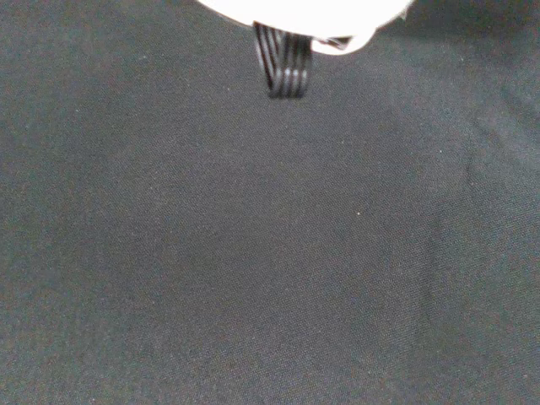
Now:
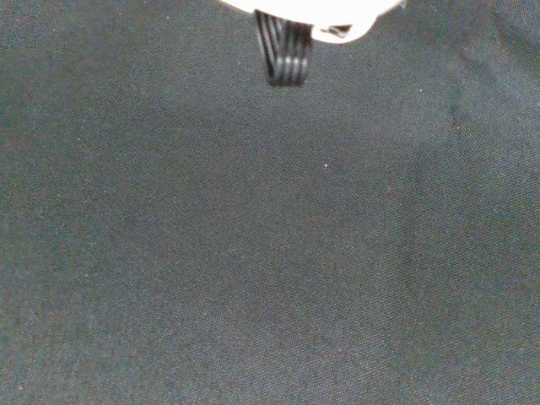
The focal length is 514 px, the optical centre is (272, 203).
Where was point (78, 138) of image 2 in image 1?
[152, 184]
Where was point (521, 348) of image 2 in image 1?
[525, 375]
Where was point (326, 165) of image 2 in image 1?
[358, 213]
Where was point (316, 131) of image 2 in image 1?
[351, 183]
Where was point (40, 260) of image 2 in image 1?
[117, 285]
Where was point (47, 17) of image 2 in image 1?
[129, 82]
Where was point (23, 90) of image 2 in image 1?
[107, 143]
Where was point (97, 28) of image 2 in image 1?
[170, 93]
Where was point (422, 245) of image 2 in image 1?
[440, 283]
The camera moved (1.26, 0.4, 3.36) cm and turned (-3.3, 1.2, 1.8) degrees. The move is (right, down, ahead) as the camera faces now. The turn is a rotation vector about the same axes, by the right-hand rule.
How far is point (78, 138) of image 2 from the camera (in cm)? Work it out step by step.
Match in image 1: (152, 184)
Lens distortion: small
Corrected for the turn = (152, 184) rotated by (3.3, -1.2, -1.8) degrees = (139, 158)
Parallax in x = 139 - 78 = 61 px
Pixels from centre = 139 - 272 = -133 px
Depth = (focal length × move right - pixels from centre × move ahead) / parallax = (514 × 1.26 - (-133) × 3.36) / 61 = (647.64 - (-446.88)) / 61 = 1094.52 / 61 = 17.9 cm
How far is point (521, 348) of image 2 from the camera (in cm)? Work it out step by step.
Match in image 1: (525, 375)
Lens distortion: small
Corrected for the turn = (525, 375) rotated by (3.3, -1.2, -1.8) degrees = (512, 334)
Parallax in y = 334 - 348 = -14 px
Pixels from centre = 334 - 203 = 131 px
Depth = (focal length × move down - pixels from centre × move ahead) / parallax = (514 × 0.4 - 131 × 3.36) / (-14) = (205.6 - 440.16) / (-14) = -234.56 / (-14) = 16.8 cm
